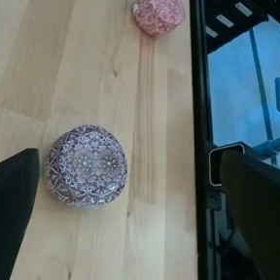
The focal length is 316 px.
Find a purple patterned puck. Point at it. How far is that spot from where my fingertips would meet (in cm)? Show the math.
Where the fingertips would meet: at (129, 163), depth ≈ 11.0 cm
Purple patterned puck: at (87, 166), depth ≈ 23.8 cm
Forward = object depth - fingertip depth = 23.8 - 11.0 = 12.8 cm
Right of the fingertips ≈ -2.0 cm
Down from the fingertips ≈ 2.5 cm
Total distance = sqrt(forward^2 + right^2 + down^2) = sqrt(12.8^2 + (-2.0)^2 + 2.5^2) = 13.2 cm
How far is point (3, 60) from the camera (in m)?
0.28
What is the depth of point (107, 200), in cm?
23.8
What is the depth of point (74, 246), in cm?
25.1
